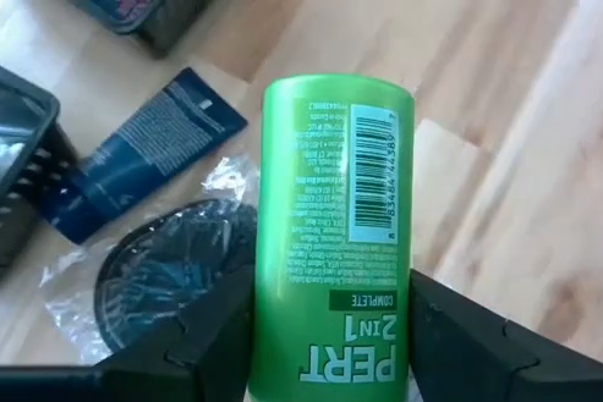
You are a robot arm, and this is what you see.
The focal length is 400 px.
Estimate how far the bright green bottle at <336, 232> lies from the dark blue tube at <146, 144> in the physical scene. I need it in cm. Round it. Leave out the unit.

14

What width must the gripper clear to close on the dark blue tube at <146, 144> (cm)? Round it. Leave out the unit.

3

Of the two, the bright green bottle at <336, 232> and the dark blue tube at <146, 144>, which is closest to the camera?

bright green bottle

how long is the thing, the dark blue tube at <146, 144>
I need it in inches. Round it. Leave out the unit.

4

